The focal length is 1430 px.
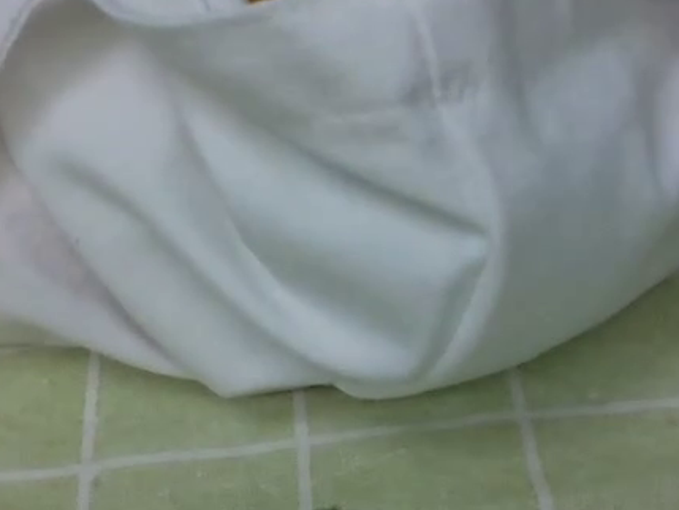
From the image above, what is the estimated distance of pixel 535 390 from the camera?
0.312 metres

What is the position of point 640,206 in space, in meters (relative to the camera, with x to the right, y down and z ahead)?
(0.058, -0.009, 0.281)

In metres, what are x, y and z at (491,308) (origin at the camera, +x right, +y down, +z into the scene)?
(0.028, 0.010, 0.266)

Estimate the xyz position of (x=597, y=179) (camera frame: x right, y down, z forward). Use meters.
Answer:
(0.048, -0.014, 0.269)

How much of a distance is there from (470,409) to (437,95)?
89 mm

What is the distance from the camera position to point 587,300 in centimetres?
28.5

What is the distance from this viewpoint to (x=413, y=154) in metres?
0.251

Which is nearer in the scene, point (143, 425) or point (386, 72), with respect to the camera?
point (386, 72)

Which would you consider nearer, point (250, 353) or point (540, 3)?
point (540, 3)

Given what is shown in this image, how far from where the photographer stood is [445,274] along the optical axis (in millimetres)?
263

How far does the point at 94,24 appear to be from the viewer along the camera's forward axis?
265 mm

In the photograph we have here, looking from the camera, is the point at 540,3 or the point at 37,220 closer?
the point at 540,3

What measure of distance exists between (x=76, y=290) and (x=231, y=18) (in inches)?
3.49

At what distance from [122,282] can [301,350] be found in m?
0.040

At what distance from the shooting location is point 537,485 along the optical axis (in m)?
0.293

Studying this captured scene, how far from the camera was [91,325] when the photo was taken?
314 millimetres

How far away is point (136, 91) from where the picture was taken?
10.58 inches

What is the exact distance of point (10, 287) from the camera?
309 mm

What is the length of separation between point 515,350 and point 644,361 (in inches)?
1.68

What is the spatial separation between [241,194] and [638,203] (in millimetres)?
78

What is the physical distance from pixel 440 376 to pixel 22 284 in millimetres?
93
